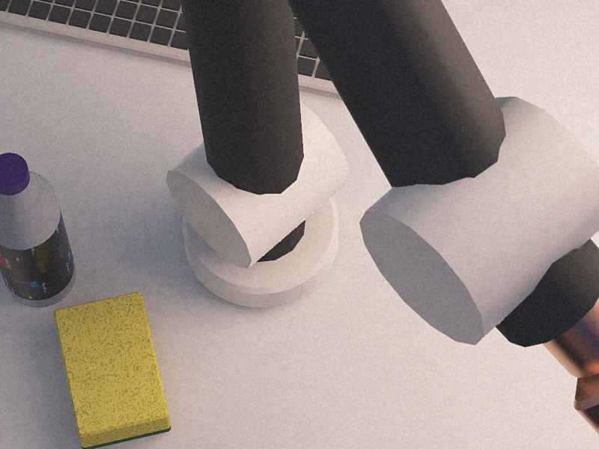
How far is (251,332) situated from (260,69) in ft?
1.079

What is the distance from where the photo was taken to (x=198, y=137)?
1.625 m

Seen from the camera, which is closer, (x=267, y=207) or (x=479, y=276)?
(x=479, y=276)

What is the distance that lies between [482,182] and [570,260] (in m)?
0.075

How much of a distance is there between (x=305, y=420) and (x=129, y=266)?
20.4 centimetres

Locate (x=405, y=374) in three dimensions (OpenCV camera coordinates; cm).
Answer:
(8.7, 12.4, 152.4)

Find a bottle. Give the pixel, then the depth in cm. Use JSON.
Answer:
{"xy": [32, 237], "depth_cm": 143.9}

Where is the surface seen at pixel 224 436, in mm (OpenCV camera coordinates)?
(-61, 172, 1500)

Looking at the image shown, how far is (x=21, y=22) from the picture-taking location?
5.457 feet

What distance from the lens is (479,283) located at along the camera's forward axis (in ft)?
3.349

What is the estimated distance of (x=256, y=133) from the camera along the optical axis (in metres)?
1.349

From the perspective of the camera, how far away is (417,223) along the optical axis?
1.022m

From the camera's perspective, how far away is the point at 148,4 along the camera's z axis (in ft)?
5.480

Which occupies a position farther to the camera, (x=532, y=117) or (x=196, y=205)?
(x=196, y=205)

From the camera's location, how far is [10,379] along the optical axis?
59.99 inches

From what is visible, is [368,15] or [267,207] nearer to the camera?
[368,15]

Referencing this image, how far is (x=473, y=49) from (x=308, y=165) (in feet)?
0.951

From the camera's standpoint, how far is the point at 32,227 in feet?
4.698
